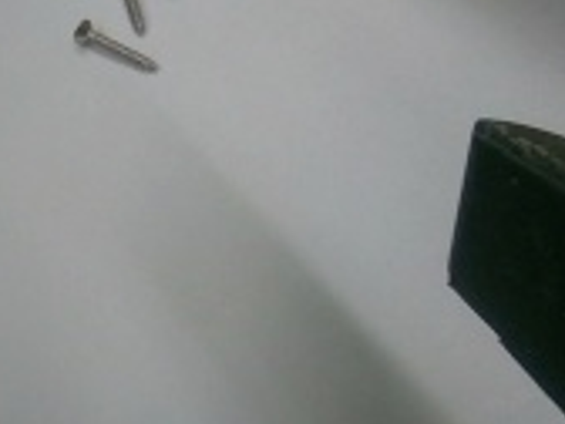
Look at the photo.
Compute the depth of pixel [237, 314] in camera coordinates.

The camera is 15.1 centimetres from pixel [237, 314].

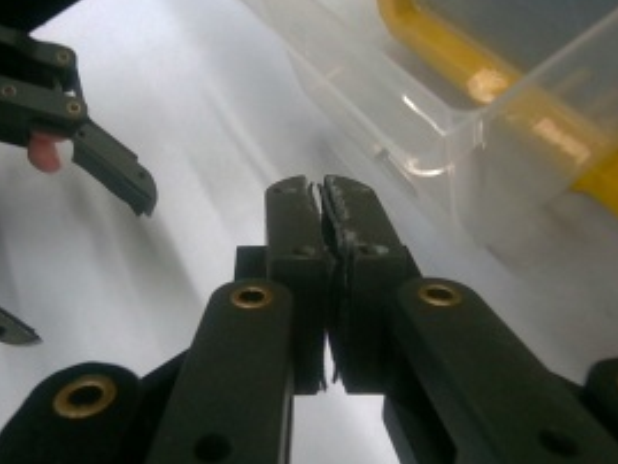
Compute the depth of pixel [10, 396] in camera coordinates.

The camera is 23.1 centimetres from pixel [10, 396].

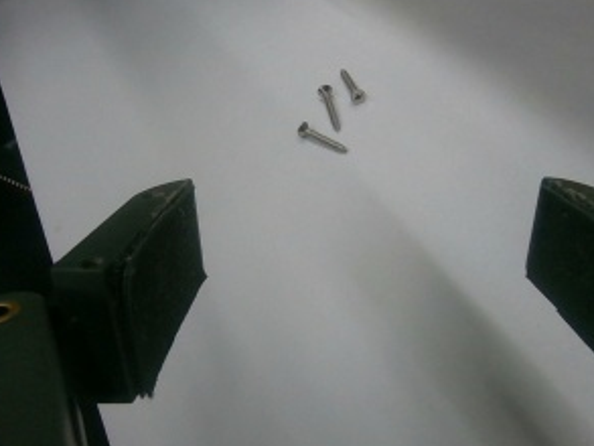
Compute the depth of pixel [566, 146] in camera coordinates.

The camera is 15.4 centimetres from pixel [566, 146].

